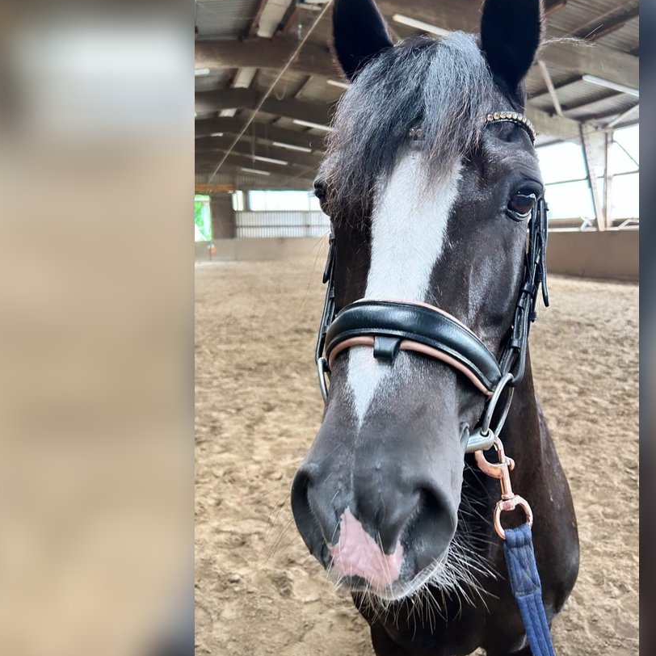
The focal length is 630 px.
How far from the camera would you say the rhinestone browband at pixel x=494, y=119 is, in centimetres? Approx. 82.0 cm
